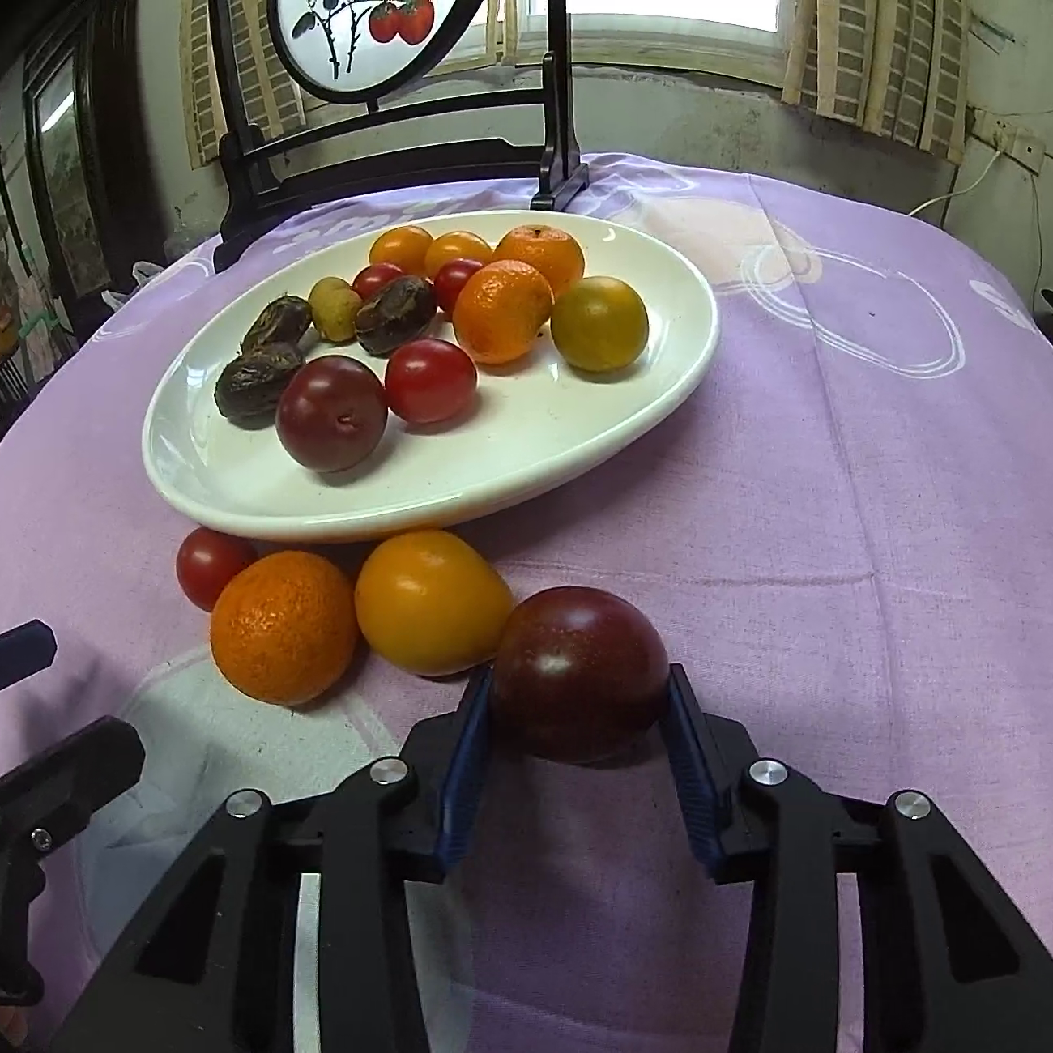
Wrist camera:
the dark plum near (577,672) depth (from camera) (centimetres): 10
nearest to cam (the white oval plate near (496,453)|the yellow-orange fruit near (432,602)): yellow-orange fruit
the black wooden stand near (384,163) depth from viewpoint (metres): 0.33
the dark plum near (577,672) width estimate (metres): 0.04
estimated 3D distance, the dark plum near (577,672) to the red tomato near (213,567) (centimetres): 12
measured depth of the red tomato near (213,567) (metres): 0.12
